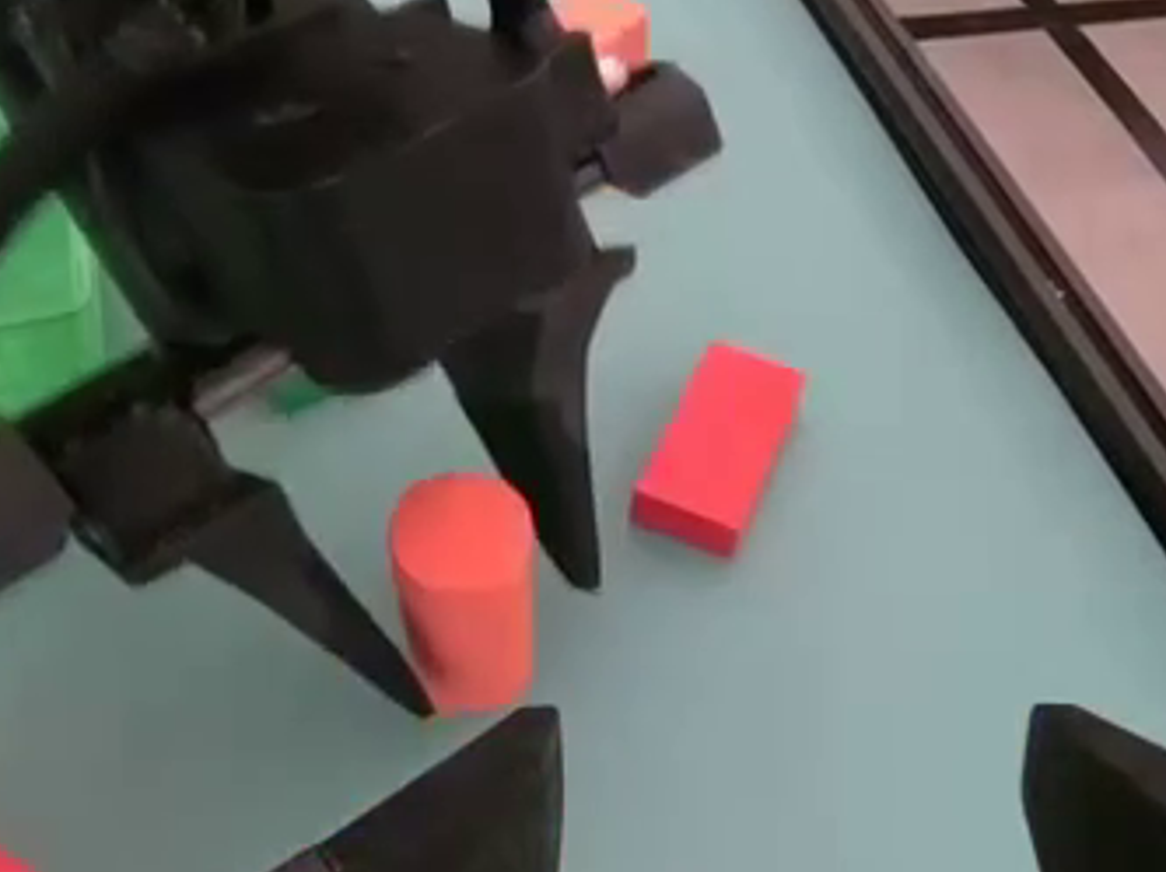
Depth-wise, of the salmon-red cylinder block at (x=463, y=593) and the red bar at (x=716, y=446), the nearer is the salmon-red cylinder block.
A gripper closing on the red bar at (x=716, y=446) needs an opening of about 3.1 cm.
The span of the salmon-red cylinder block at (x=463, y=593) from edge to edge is 2.7 cm.
